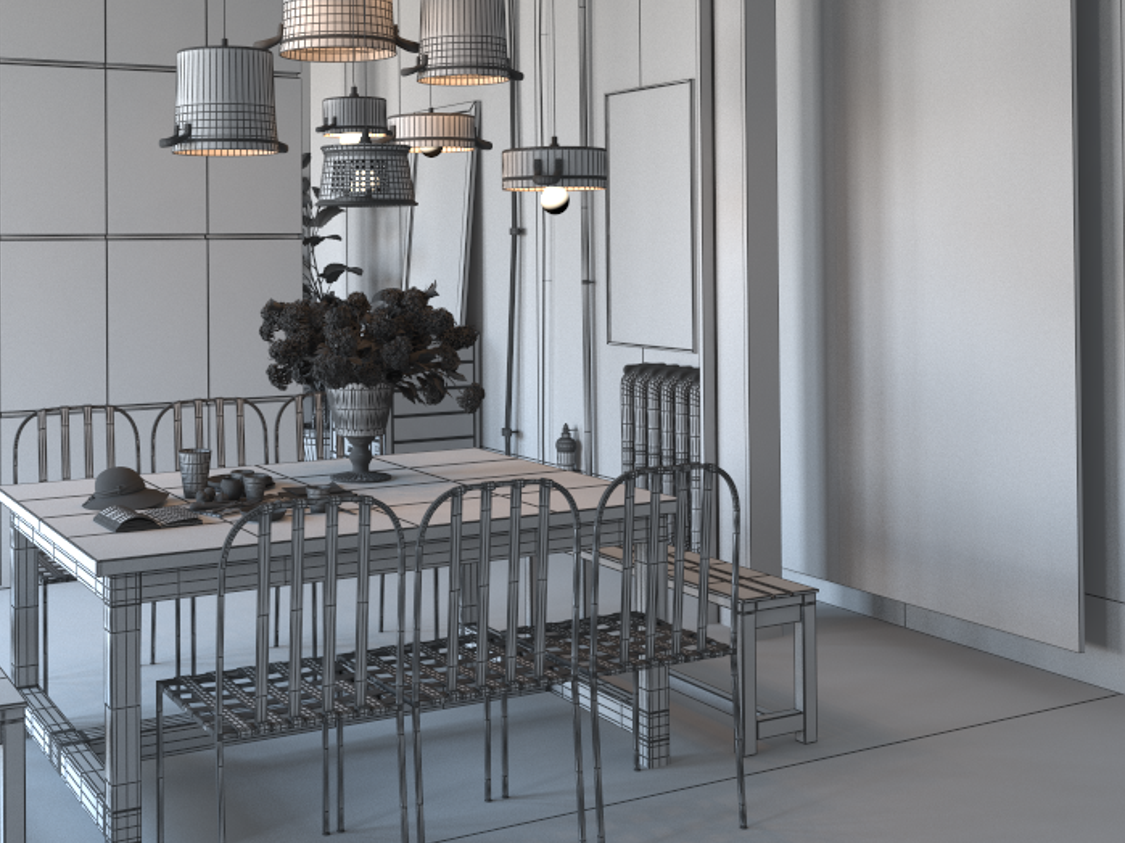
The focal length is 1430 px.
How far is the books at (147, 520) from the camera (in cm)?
395.7
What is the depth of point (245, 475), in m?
4.514
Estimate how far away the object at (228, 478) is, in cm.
451.7
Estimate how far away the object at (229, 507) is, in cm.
420.8
